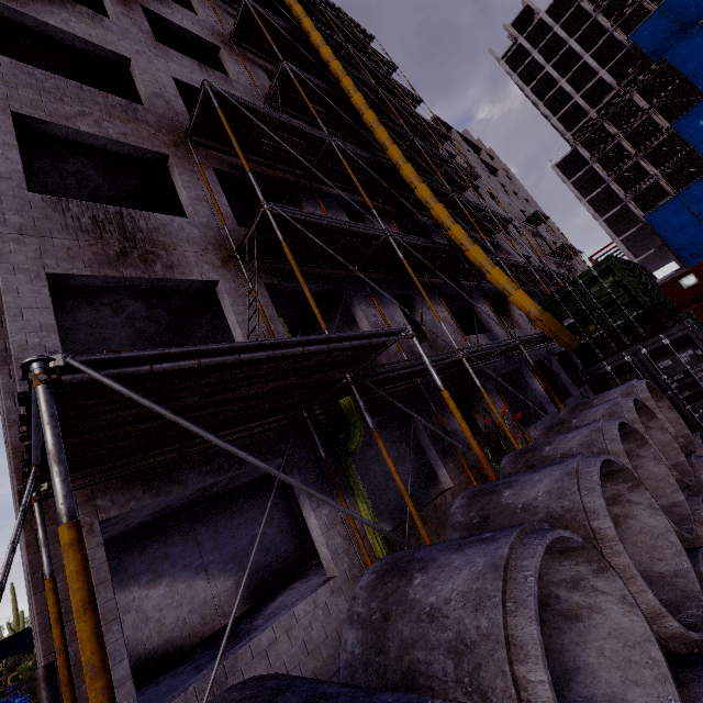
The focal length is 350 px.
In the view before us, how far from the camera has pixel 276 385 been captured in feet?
15.3

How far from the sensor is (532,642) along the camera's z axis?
1.39m

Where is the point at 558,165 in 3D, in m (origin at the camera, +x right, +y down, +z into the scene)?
(33.94, -30.52, 57.62)

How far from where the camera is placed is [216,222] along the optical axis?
28.3ft

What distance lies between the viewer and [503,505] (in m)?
2.77

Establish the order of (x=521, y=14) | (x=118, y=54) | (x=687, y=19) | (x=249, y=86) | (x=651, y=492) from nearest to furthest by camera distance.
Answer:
(x=651, y=492) < (x=118, y=54) < (x=249, y=86) < (x=687, y=19) < (x=521, y=14)

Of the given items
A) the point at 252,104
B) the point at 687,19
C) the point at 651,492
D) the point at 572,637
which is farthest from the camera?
the point at 687,19

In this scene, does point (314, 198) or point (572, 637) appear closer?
point (572, 637)

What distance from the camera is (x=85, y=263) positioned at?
6.12m

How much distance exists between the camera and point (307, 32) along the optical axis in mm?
14969

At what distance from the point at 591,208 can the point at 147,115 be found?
63722 mm

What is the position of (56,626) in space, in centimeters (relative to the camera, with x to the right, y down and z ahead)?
(-305, 285, 364)

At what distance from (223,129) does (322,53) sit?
8.21 metres

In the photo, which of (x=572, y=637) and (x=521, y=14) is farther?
(x=521, y=14)

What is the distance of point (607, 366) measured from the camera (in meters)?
8.70

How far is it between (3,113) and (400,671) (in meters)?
10.5

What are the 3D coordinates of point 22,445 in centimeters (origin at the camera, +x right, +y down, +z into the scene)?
(-423, 121, 452)

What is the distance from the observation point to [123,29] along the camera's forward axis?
10641mm

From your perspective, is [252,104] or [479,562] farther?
[252,104]

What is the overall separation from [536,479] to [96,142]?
10.6 metres

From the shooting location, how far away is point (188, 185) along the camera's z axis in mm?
8727

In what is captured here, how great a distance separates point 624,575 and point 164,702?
515 centimetres

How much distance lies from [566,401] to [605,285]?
7.35 m
